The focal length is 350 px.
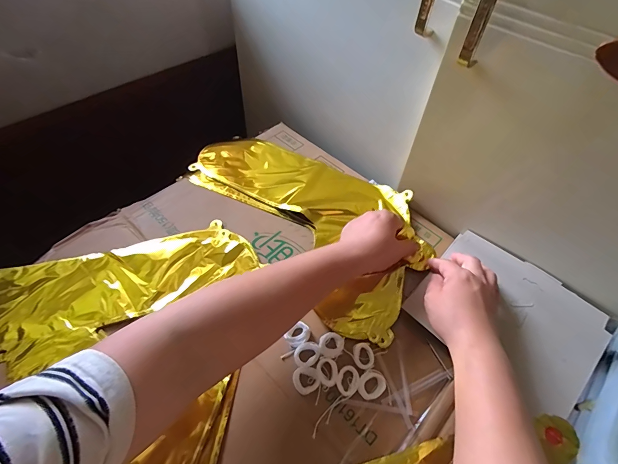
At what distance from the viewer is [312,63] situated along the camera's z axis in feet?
2.768

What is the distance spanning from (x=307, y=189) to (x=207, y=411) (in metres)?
0.327

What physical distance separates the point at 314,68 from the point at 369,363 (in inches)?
28.22

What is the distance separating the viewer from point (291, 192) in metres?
0.537

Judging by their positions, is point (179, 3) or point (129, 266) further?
point (179, 3)

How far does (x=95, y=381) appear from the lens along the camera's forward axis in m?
0.222

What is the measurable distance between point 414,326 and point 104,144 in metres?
0.817

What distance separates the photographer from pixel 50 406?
0.203 meters

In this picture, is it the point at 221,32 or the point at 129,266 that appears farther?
the point at 221,32

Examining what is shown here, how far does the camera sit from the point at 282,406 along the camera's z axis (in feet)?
1.195

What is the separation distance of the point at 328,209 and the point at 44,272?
0.383 metres

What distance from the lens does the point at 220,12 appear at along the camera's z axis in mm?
896

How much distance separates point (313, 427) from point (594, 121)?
1.727 ft

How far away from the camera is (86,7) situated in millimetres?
703

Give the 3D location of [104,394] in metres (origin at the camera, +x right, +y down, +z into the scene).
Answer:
(-0.127, 0.101, 0.216)

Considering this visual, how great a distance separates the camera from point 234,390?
368 millimetres

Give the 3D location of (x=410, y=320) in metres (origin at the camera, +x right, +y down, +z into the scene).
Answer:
(0.124, 0.108, 0.427)

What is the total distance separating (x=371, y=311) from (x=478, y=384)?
0.157 meters

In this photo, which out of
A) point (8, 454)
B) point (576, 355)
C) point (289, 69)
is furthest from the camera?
point (289, 69)

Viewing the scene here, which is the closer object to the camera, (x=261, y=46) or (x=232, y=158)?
(x=232, y=158)

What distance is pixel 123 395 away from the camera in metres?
0.225

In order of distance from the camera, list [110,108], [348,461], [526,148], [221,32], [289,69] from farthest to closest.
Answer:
[221,32], [289,69], [110,108], [526,148], [348,461]

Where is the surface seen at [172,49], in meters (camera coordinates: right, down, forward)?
(-0.354, -0.473, 0.909)
